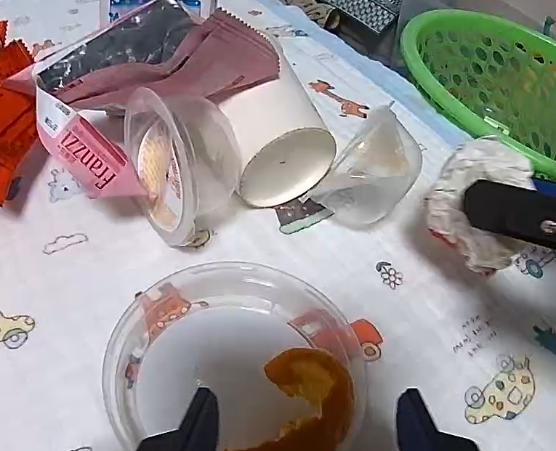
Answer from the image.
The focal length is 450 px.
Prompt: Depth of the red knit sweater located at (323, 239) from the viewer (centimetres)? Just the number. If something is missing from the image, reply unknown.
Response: unknown

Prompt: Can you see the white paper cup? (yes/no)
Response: Yes

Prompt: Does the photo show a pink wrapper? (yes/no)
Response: Yes

